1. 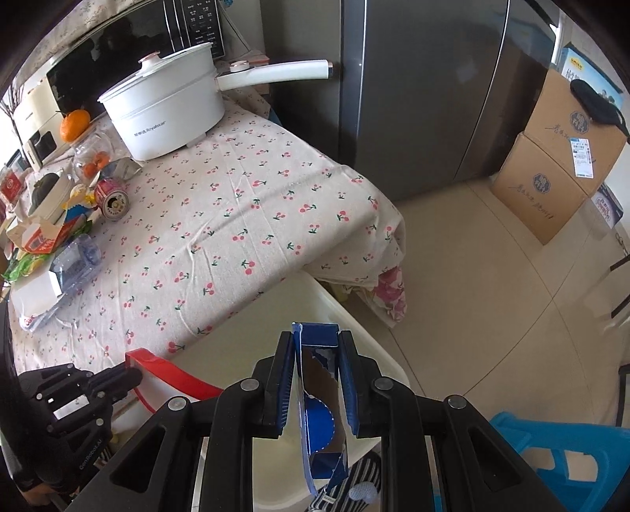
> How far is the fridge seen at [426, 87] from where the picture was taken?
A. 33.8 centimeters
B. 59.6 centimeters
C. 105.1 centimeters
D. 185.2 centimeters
A.
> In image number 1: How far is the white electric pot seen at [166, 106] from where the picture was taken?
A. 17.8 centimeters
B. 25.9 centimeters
B.
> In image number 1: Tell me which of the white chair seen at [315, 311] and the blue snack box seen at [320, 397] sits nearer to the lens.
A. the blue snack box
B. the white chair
A.
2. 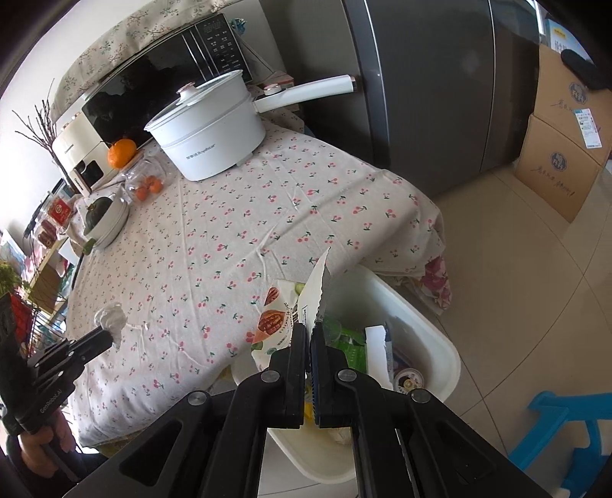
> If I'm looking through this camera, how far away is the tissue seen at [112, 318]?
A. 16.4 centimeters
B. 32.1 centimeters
A.
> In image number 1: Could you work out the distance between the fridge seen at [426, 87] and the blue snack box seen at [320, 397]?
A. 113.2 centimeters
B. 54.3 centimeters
B.
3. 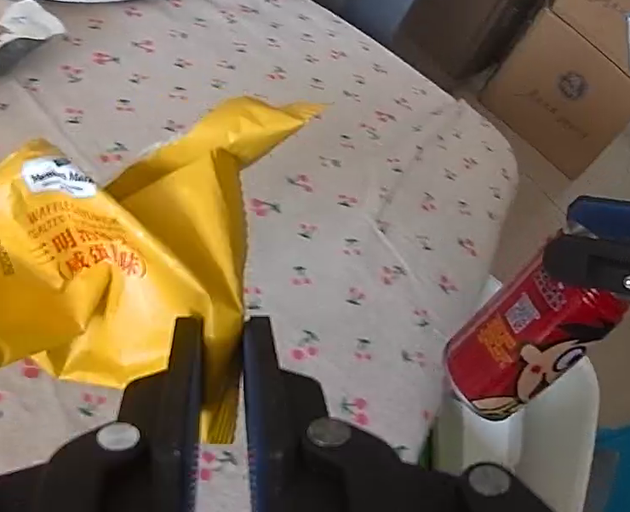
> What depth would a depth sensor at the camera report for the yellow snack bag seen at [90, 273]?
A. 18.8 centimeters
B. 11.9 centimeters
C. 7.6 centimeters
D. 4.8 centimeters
B.
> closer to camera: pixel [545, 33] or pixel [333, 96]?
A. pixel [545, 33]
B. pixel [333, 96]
B.
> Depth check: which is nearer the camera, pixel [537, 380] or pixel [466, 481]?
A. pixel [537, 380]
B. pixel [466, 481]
B.
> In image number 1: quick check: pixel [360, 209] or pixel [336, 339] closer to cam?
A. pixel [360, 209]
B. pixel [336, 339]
B.
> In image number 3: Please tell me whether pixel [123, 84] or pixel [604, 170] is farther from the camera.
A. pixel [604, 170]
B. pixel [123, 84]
A.
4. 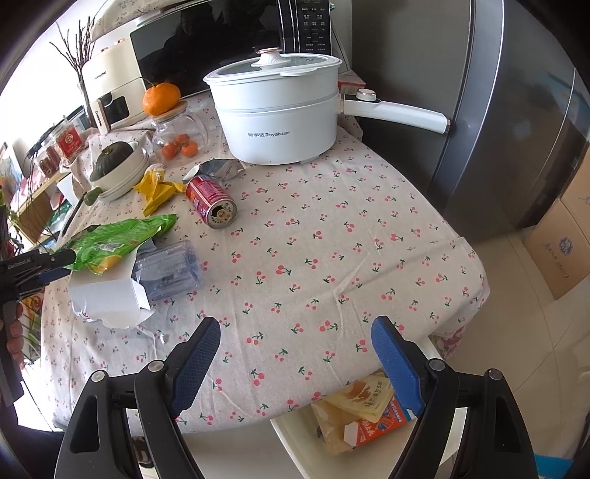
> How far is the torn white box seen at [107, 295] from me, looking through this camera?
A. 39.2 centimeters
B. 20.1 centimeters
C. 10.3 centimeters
B.
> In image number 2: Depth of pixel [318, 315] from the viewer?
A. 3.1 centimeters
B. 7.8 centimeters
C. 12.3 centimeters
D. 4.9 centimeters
C.
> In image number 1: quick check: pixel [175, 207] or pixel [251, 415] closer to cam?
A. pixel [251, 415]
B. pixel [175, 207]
A.
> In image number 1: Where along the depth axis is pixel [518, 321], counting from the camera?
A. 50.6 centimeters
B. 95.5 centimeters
A.
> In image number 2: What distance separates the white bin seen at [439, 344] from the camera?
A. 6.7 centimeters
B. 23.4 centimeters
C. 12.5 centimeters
B.
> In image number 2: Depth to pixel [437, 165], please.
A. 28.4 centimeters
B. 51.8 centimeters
B.
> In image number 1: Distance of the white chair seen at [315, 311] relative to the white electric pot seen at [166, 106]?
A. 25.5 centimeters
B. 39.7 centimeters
B.
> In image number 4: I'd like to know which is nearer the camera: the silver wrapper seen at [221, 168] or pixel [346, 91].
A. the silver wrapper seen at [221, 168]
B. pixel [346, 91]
A.
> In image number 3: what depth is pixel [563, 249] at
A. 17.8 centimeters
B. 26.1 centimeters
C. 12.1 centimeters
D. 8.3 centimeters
A.
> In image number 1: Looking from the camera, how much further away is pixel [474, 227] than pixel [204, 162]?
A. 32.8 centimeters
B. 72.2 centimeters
A.
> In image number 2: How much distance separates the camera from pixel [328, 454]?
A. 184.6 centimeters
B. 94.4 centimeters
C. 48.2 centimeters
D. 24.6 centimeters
D.
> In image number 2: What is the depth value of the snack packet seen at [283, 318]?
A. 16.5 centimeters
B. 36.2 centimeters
A.
